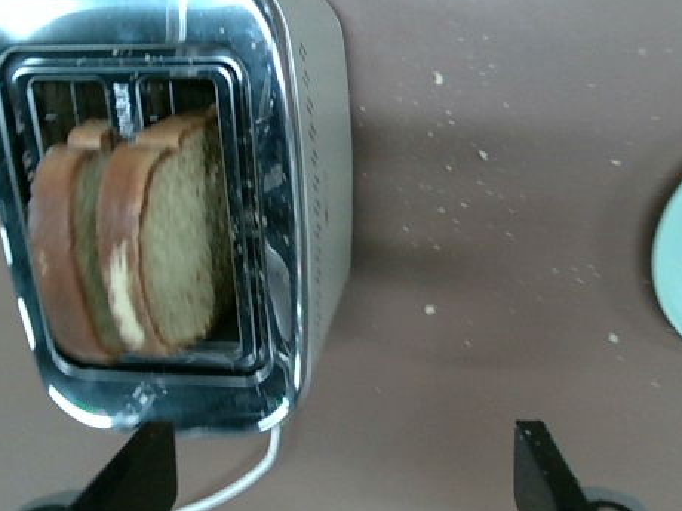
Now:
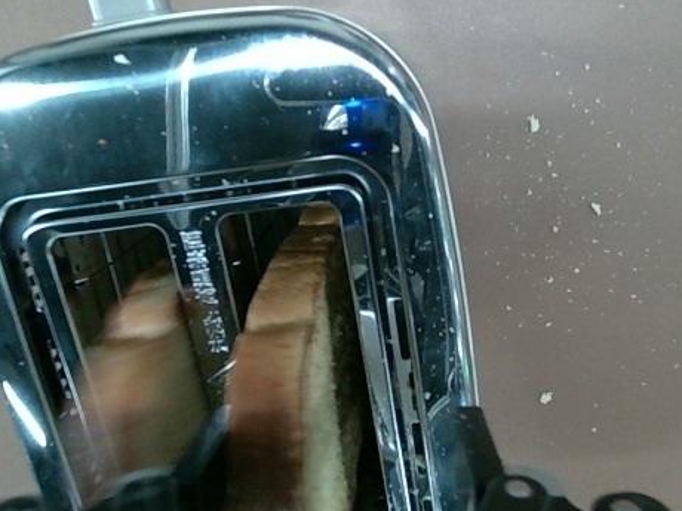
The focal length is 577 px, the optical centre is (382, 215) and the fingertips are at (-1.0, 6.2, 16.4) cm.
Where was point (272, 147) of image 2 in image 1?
[176, 34]
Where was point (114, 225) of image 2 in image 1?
[73, 76]
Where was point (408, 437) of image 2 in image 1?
[253, 251]
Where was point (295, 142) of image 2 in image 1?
[191, 33]
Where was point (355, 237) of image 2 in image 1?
[224, 104]
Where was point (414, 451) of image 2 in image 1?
[257, 263]
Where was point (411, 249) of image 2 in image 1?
[260, 116]
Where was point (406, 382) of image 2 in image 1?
[251, 208]
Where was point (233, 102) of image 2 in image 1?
[154, 2]
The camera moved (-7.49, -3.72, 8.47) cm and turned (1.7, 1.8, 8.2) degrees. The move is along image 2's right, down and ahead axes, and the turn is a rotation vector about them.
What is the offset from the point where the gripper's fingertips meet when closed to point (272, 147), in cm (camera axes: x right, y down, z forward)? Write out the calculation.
In image 1: (176, 34)
Lens distortion: small
With the camera's turn undone = (176, 34) rotated by (-1.7, -1.8, -8.2) degrees = (134, 83)
Parallax in x = 134 − 272 = -138 px
Pixels from centre = 134 − 382 = -248 px
Depth = (focal length × move right − pixels from centre × move ahead) ÷ parallax = (577 × (-7.49) − (-248) × 8.47) ÷ (-138) = (-4321.73 − (-2100.56)) ÷ (-138) = -2221.17 ÷ (-138) = 16.1 cm
Right of the camera = (x − centre x) × depth ÷ focal length = (272 − 382) × 16.1 ÷ 577 = -3.1 cm
Down from the camera = (y − centre y) × depth ÷ focal length = (147 − 215) × 16.1 ÷ 577 = -1.9 cm
Offset = (right, down, depth) − fingertips = (-3.1, -1.9, 16.1) − (-1.0, 6.2, 16.4) = (-2.1, -8.1, -0.3) cm
Between the fingers? no
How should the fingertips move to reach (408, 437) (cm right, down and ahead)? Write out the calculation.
In image 1: (253, 251)
Lens distortion: small
With the camera's turn undone = (253, 251) rotated by (-1.7, -1.8, -8.2) degrees = (241, 288)
Parallax in x = 241 − 408 = -167 px
Pixels from centre = 241 − 382 = -141 px
Depth = (focal length × move right − pixels from centre × move ahead) ÷ parallax = (577 × (-7.49) − (-141) × 8.47) ÷ (-167) = (-4321.73 − (-1194.27)) ÷ (-167) = -3127.46 ÷ (-167) = 18.7 cm
Right of the camera = (x − centre x) × depth ÷ focal length = (408 − 382) × 18.7 ÷ 577 = 0.8 cm
Down from the camera = (y − centre y) × depth ÷ focal length = (437 − 215) × 18.7 ÷ 577 = 7.2 cm
Offset = (right, down, depth) − fingertips = (0.8, 7.2, 18.7) − (-1.0, 6.2, 16.4) = (1.8, 1.0, 2.3) cm
Between the fingers? no
